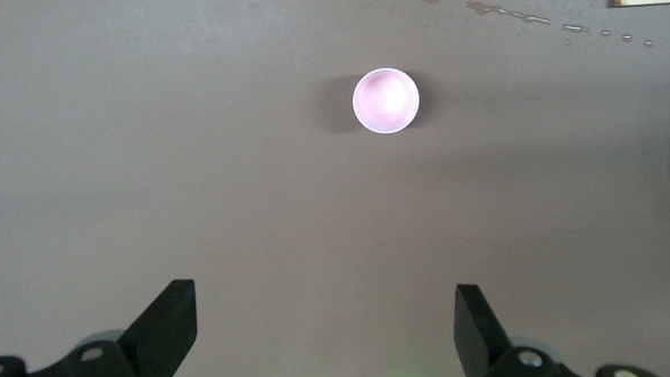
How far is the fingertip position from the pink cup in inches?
About 17.6 in.
